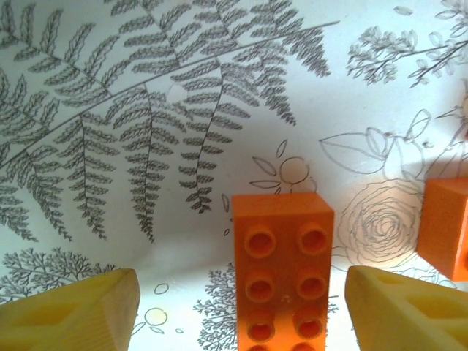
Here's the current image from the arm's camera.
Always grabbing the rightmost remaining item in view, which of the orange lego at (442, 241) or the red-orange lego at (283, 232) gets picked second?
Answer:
the red-orange lego
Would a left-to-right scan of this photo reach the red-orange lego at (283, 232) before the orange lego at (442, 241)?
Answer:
yes
